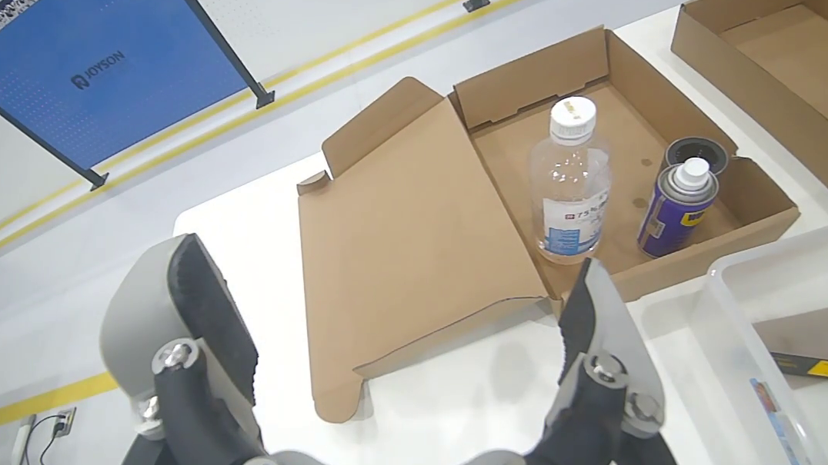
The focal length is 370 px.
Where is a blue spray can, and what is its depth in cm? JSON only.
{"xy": [686, 190], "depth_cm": 28.5}
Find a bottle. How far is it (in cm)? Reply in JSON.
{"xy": [570, 163], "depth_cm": 27.8}
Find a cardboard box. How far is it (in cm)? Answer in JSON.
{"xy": [761, 36], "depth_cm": 44.5}
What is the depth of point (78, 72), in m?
2.107
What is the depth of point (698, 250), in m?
0.292
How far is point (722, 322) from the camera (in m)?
0.248
